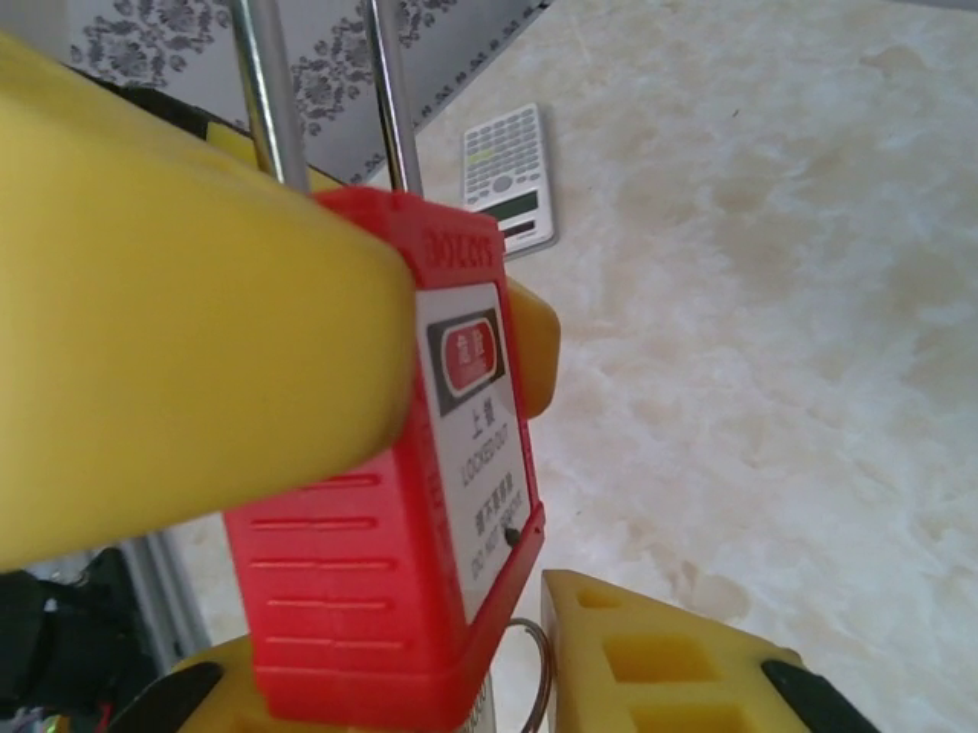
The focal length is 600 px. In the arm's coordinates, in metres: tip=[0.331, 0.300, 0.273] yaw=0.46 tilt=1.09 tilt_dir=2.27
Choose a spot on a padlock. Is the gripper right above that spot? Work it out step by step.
Padlock: pixel (385, 571)
Going straight down, the gripper lands at: (493, 599)
Gap right in the image ~ 0.013 m, after correcting for the viewing angle (in raw pixels, the point is left of the landing spot)
Gap up in the image ~ -0.008 m, after correcting for the viewing angle (in raw pixels, the point is above the landing spot)
Image right, in the arm's axes = (cos(yaw), sin(yaw)) = (cos(0.46), sin(0.46)) = (0.896, 0.444)
Image up, in the arm's axes = (-sin(yaw), cos(yaw)) = (-0.444, 0.896)
Move = gap right * image right + gap up * image up = 0.013 * (0.896, 0.444) + (-0.008) * (-0.444, 0.896) = (0.015, -0.001) m
New position = tip + move = (0.331, 0.300) + (0.015, -0.001) = (0.346, 0.299) m
Length of the move = sqrt(0.015**2 + (-0.001)**2) = 0.015 m
Lined up (within 0.02 m)? 0.015 < 0.02, so yes
